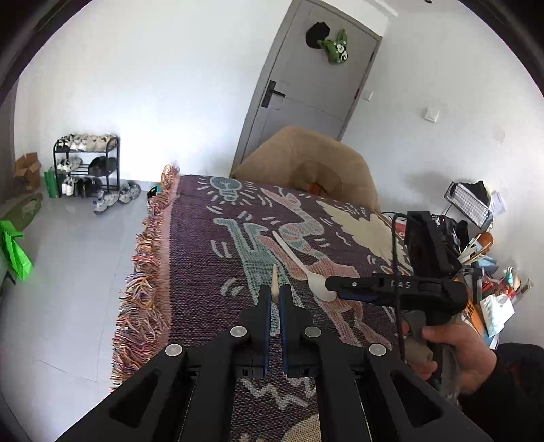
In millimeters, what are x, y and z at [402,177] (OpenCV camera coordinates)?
(822, -375, 1124)

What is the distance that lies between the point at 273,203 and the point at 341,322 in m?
0.302

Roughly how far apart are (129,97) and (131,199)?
0.844 meters

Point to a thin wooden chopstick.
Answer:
[274,280]

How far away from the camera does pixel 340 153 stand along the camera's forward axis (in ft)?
2.464

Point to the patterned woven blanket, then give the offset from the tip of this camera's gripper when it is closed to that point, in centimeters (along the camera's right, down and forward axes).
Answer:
[203, 245], offset (-10.3, -2.2, 16.6)

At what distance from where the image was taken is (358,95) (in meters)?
1.457

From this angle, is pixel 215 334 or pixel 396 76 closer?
pixel 215 334

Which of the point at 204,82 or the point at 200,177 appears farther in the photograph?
the point at 204,82

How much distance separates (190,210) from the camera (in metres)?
0.350

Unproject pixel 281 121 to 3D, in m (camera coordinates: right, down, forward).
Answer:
(0.065, -0.942, 1.528)

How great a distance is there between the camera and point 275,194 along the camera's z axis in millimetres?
515

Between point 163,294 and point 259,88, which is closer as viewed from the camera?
point 163,294

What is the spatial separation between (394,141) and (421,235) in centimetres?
133.9

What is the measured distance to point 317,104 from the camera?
1484 mm

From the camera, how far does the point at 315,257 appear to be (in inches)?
14.13

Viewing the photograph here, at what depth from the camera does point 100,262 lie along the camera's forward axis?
2.956ft

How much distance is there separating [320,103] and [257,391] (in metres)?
1.875

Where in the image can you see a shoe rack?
(86, 163)

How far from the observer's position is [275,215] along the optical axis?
434 mm

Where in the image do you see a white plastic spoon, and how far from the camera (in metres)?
(299, 263), 0.334 metres
